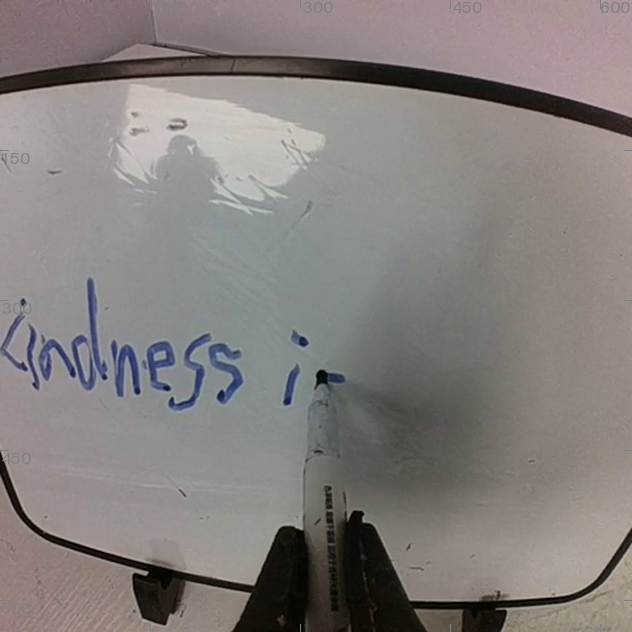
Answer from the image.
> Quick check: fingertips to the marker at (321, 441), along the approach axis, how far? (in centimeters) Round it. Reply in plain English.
2cm.
